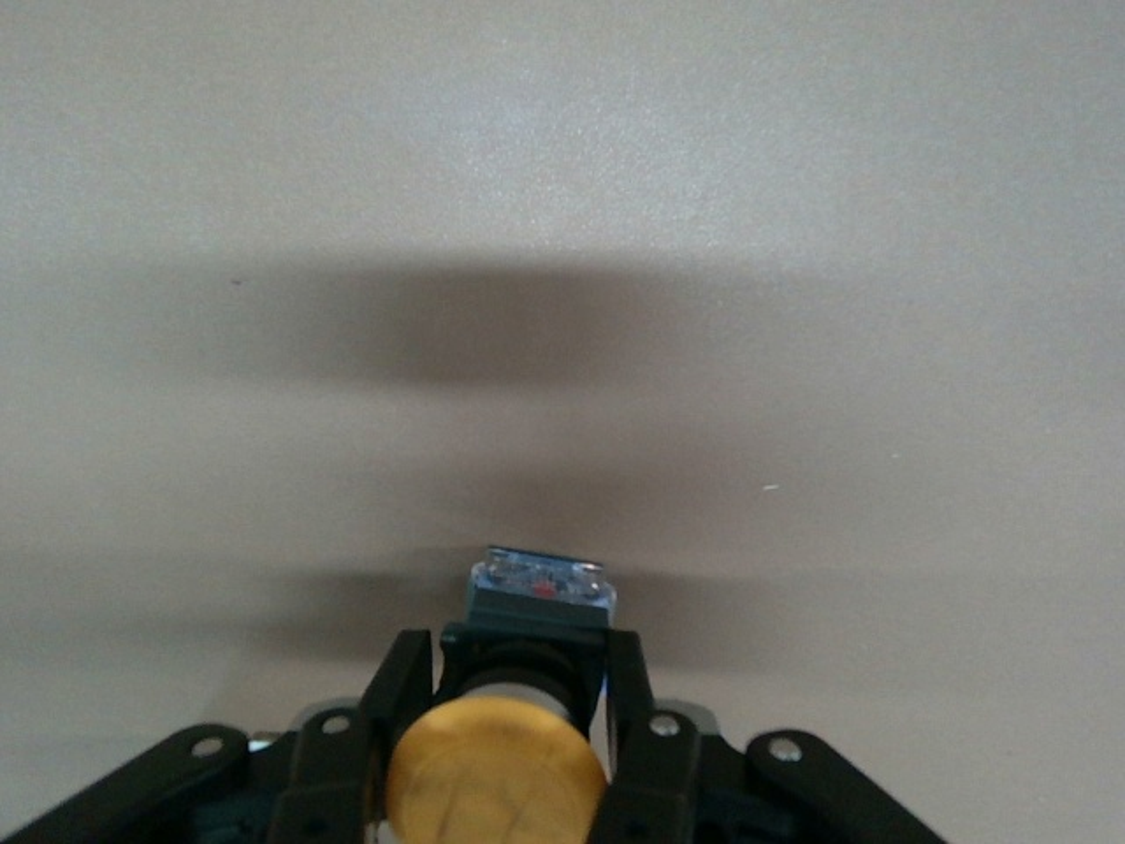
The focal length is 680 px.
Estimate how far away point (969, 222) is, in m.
0.163
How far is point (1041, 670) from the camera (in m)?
0.192
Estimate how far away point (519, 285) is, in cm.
16.7
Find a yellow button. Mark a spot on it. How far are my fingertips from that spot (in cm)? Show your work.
Where the fingertips would meet: at (522, 672), depth ~ 16.4 cm
Yellow button: at (486, 769), depth ~ 11.0 cm
Ahead = object depth - fingertip depth = 11.0 - 16.4 = -5.4 cm
Right of the fingertips ~ -0.2 cm
Down from the fingertips ~ -0.4 cm
Distance = sqrt(ahead**2 + right**2 + down**2) = sqrt((-5.4)**2 + (-0.2)**2 + (-0.4)**2) = 5.4 cm
